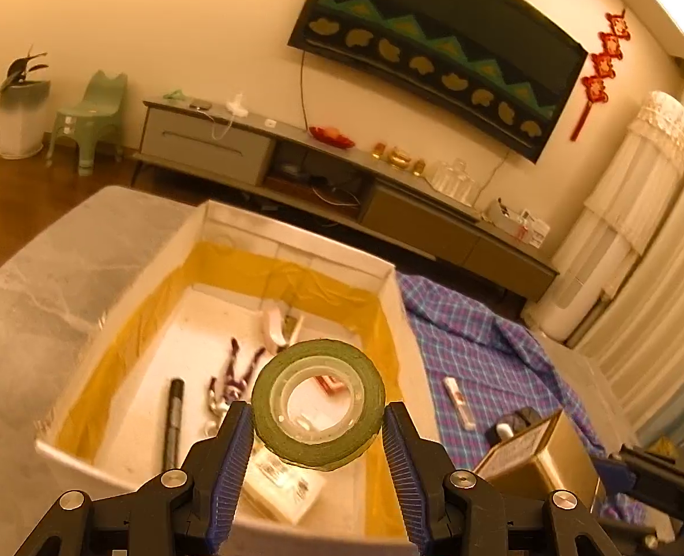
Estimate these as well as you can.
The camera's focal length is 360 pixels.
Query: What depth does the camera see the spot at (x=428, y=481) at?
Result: Somewhere near 0.073 m.
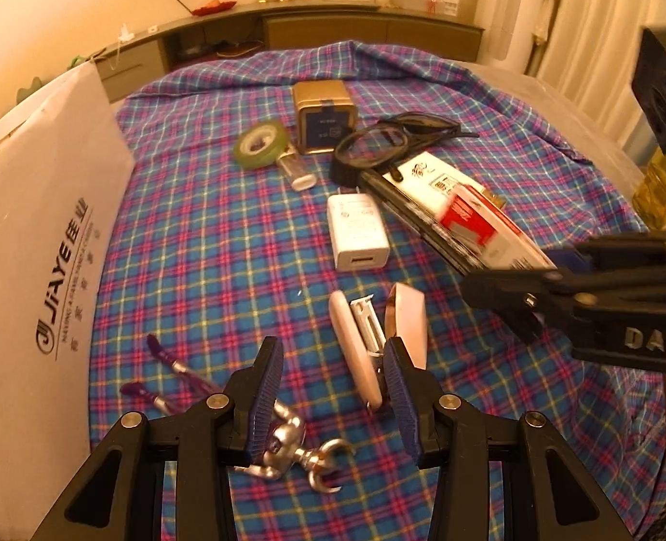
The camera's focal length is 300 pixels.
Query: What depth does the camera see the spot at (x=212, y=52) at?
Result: Somewhere near 1.081 m.
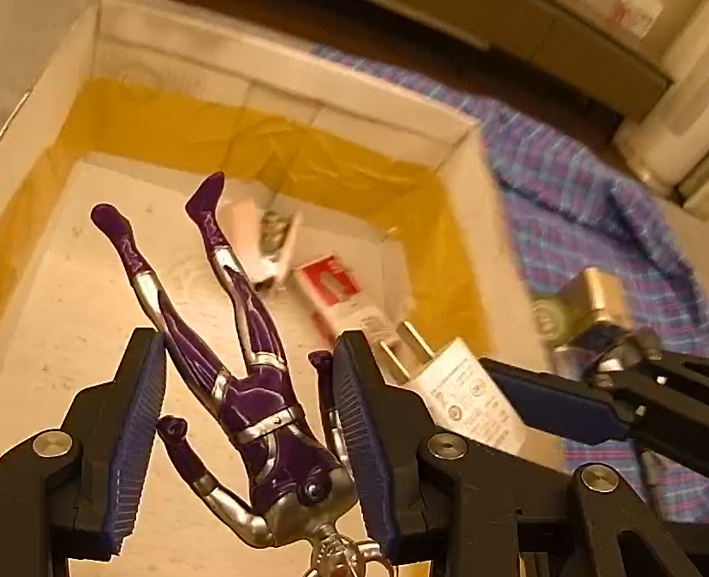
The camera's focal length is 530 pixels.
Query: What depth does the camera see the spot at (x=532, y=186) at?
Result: Somewhere near 0.501 m.
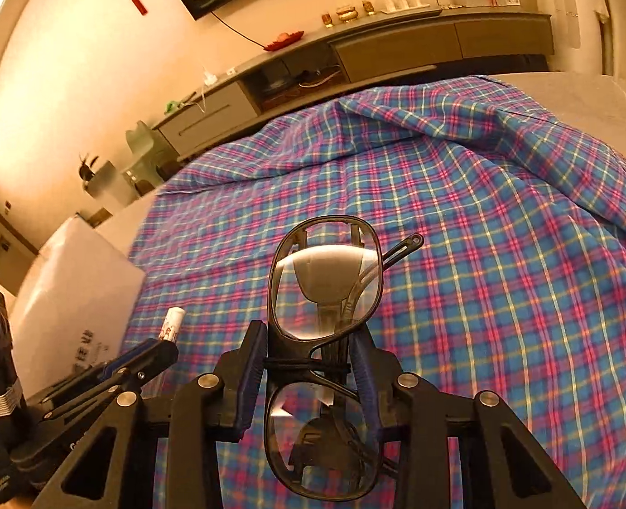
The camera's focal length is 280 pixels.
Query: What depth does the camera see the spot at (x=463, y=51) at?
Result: Somewhere near 0.874 m.
